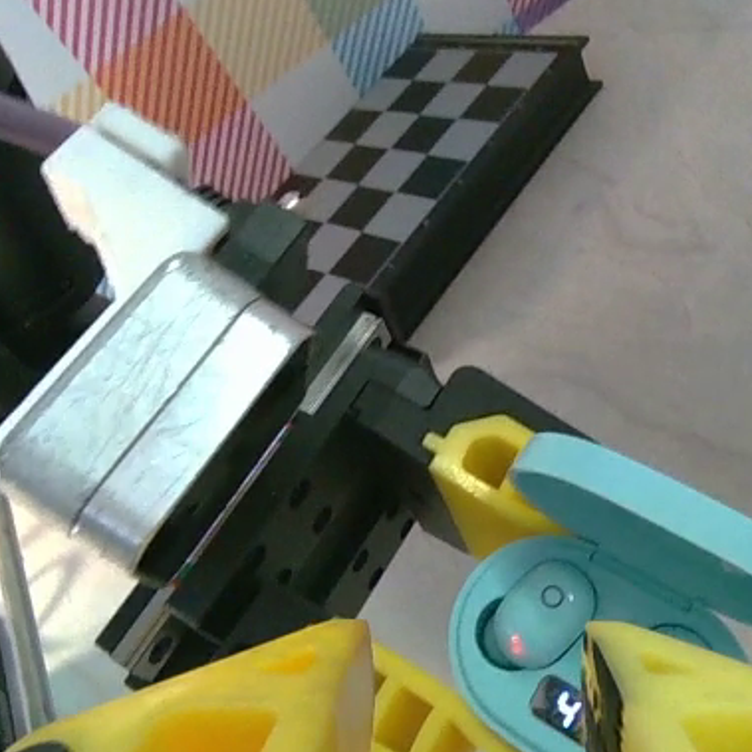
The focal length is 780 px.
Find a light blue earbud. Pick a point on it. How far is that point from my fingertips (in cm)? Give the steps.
Where the fingertips would meet: at (477, 661), depth ≈ 9.3 cm
Light blue earbud: at (546, 608), depth ≈ 14.7 cm
Ahead = object depth - fingertip depth = 14.7 - 9.3 = 5.4 cm
Right of the fingertips ≈ 1.4 cm
Down from the fingertips ≈ 1.0 cm
Total distance = sqrt(ahead^2 + right^2 + down^2) = sqrt(5.4^2 + 1.4^2 + 1.0^2) = 5.7 cm
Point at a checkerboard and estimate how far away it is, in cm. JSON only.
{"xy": [463, 118], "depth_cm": 57.5}
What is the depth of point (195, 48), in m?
0.61
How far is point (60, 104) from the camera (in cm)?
58.0
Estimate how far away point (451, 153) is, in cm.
55.3
